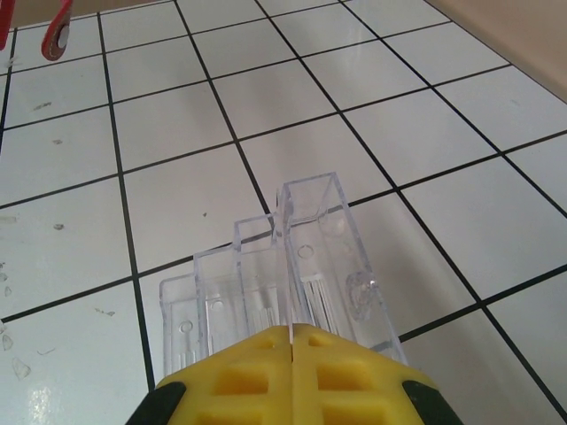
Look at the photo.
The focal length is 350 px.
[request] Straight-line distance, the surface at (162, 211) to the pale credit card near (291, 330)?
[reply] Approximately 20.5 cm.
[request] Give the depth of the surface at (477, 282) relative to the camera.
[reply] About 22.4 cm from the camera.
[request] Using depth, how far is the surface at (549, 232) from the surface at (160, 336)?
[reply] 27.0 cm
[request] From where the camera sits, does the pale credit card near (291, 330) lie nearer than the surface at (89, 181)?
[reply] yes
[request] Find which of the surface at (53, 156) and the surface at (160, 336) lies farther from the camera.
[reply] The surface at (53, 156), by depth.
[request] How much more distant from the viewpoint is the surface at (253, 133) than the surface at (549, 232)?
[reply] 6.9 cm behind.
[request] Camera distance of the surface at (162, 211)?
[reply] Close to 26.4 cm.
